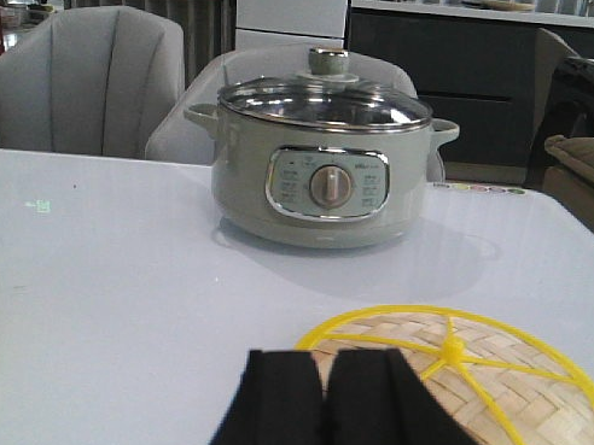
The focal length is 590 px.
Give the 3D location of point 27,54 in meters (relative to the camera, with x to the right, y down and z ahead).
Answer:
(-0.647, -0.402, 1.473)

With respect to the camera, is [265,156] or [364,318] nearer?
[364,318]

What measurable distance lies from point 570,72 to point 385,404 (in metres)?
2.280

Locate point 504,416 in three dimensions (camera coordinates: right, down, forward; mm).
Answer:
(124, 117, 353)

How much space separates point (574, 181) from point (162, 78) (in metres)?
1.083

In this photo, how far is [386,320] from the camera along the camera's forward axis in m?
0.460

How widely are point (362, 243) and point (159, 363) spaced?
25.6cm

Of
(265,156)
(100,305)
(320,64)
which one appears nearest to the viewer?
(100,305)

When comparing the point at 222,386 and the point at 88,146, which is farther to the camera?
the point at 88,146

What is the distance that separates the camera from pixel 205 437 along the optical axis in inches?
14.47

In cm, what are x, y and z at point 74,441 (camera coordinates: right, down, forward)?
(-13.2, 13.0, 35.8)

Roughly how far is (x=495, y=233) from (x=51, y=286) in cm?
49.6

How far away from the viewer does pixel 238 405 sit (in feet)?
0.313

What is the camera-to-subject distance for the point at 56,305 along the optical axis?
499 mm

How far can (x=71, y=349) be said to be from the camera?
0.445 metres

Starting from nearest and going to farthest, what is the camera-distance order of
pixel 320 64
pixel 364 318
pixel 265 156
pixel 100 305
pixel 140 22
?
pixel 364 318 < pixel 100 305 < pixel 265 156 < pixel 320 64 < pixel 140 22

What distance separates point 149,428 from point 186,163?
25.29 inches

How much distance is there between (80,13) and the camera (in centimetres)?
152.0

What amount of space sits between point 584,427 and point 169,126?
76.5 cm

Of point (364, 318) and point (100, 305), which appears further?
point (100, 305)

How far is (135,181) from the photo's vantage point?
2.632 feet

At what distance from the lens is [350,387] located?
4.01 inches

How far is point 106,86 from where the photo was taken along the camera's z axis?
152.8 cm
